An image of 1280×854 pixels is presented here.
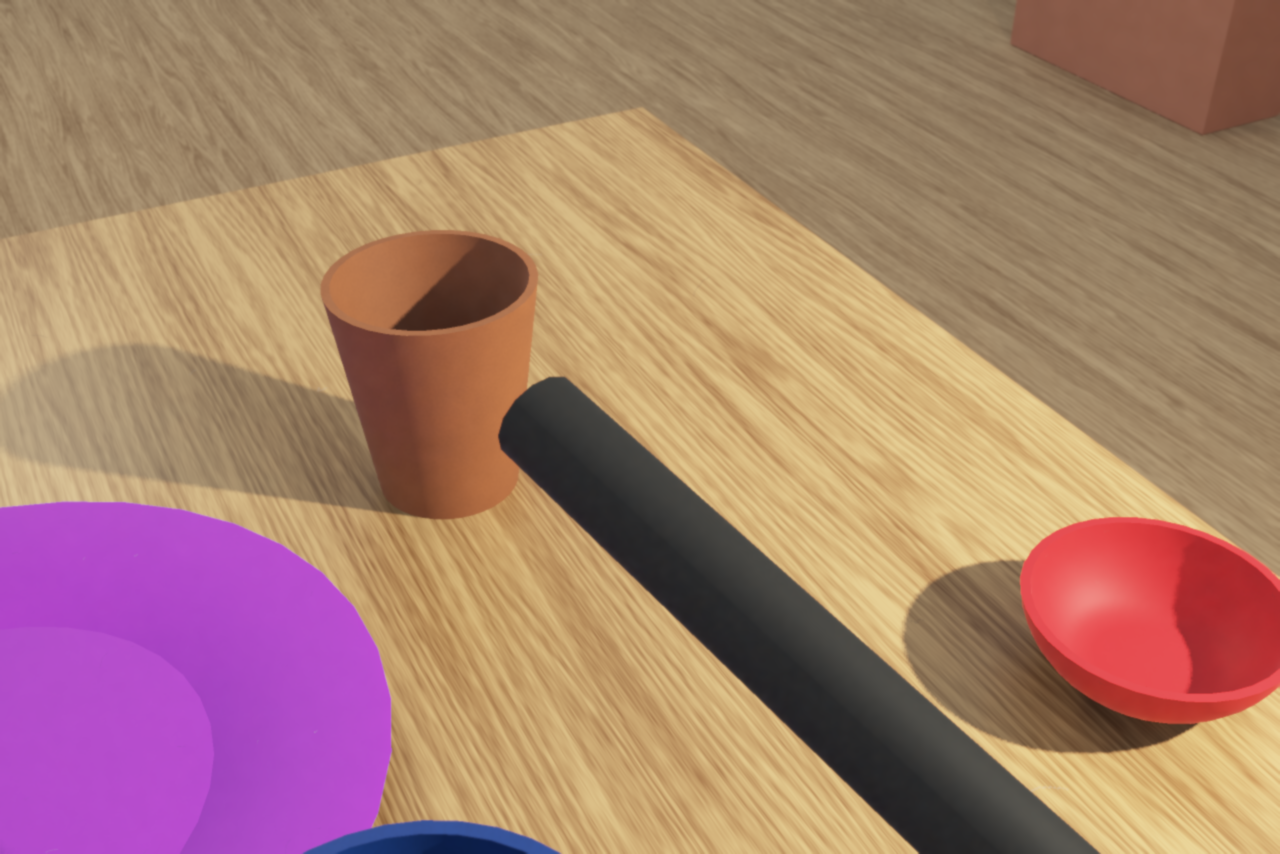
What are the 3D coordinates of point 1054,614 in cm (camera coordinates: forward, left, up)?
(44.3, -13.0, -5.9)

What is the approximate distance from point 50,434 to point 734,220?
327mm

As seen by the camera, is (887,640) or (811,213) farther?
(811,213)

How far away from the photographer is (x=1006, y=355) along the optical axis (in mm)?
1840

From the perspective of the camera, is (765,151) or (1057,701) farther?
(765,151)

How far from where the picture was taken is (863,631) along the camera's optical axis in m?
0.451

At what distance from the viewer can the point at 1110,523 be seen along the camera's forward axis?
45.2cm

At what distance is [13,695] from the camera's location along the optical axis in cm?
42.4

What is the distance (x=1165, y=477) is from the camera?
5.325 feet

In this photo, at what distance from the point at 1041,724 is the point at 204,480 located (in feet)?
0.998

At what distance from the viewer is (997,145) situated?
2.386 meters

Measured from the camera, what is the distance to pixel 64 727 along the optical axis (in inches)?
16.26

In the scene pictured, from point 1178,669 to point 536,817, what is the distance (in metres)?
0.201

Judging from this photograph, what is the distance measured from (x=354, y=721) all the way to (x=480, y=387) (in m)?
0.118

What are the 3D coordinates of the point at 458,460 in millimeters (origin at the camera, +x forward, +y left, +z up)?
(480, 62, -11)

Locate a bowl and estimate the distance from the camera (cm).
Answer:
(1155,618), 45.0 cm

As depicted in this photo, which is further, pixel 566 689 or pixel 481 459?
pixel 481 459

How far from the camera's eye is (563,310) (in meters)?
0.618
